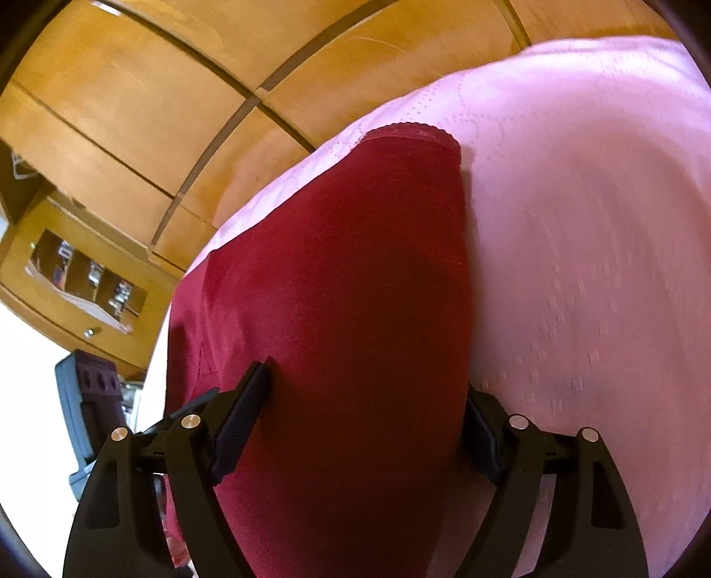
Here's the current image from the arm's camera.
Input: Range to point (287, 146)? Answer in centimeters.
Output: 39.8
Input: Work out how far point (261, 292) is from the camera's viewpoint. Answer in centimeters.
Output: 12.8
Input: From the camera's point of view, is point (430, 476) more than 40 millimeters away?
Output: Yes.
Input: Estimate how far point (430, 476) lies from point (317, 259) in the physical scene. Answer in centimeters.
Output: 9.6
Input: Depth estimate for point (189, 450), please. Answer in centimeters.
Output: 5.6
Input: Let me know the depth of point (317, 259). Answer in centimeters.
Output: 11.5
